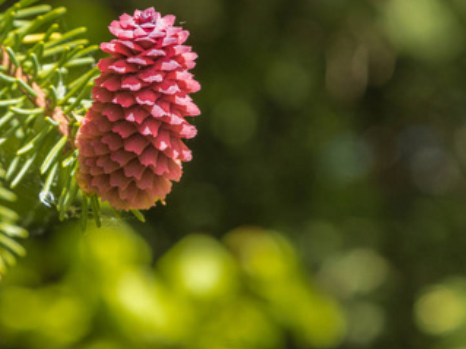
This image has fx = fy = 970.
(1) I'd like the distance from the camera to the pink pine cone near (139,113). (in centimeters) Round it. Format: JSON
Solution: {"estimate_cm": 21}
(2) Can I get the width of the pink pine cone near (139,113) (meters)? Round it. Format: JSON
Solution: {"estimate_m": 0.02}
